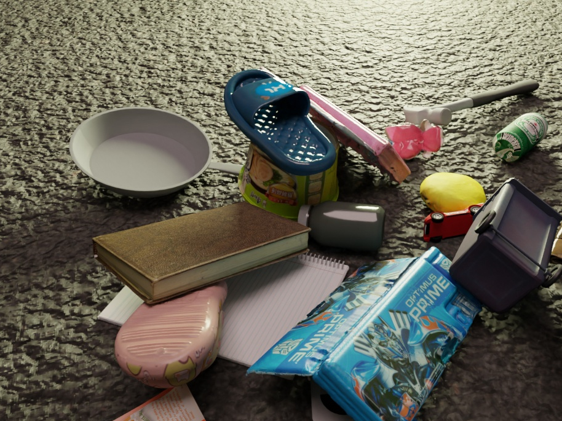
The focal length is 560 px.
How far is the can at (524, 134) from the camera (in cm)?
90.5
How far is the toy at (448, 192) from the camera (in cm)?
80.1
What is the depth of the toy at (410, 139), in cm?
90.3
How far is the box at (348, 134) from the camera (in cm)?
85.3
